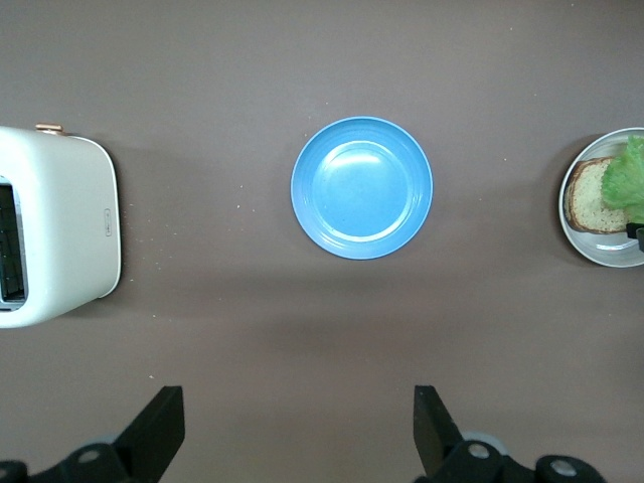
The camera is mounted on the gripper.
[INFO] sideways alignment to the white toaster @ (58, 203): Left by 11 inches
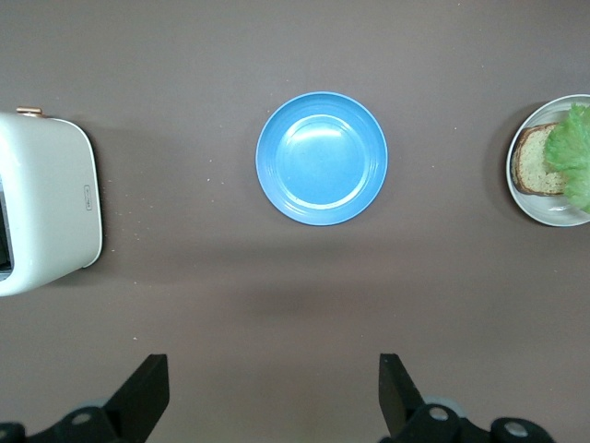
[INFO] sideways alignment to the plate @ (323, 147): Right by 2 inches
